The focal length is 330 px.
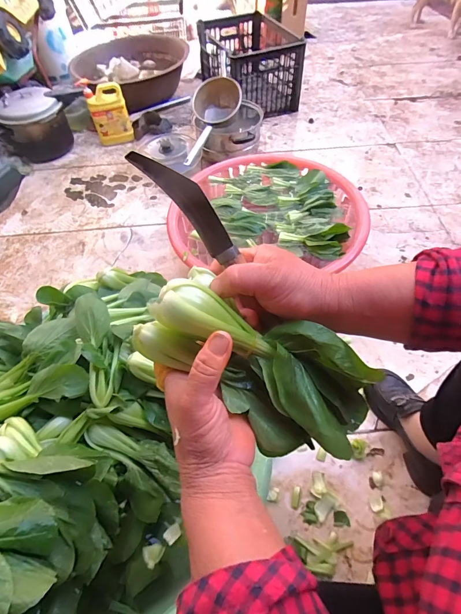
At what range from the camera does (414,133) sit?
1320 millimetres

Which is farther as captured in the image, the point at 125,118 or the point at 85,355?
the point at 125,118

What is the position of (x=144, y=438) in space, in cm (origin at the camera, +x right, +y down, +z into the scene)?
(-13.3, 20.3, 51.5)

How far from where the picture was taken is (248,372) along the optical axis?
29.4cm

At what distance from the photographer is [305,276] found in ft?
0.912

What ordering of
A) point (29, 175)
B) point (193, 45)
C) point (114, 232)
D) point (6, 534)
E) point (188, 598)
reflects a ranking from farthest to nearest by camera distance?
point (193, 45) > point (29, 175) > point (114, 232) > point (6, 534) > point (188, 598)

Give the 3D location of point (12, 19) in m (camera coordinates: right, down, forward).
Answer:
(-0.733, -0.966, 1.120)

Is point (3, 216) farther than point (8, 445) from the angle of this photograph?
Yes

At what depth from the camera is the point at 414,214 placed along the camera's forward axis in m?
1.078

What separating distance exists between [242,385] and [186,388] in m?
0.066

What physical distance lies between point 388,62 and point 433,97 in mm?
354

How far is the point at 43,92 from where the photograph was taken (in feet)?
3.968

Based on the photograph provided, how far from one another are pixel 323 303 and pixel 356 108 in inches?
59.33

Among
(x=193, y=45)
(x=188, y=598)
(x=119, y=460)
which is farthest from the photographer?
(x=193, y=45)

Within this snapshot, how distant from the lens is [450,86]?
58.33 inches

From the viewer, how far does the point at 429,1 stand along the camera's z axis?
1.810 metres

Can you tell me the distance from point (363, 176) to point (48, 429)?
1.219m

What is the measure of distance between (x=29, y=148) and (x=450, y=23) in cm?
220.8

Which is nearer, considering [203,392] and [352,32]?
[203,392]

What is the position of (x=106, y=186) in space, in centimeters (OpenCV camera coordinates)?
(-45.7, -44.2, 122.2)

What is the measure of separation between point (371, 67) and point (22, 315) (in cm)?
186.5

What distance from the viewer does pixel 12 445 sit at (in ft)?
1.361

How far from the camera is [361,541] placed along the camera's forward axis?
0.578m
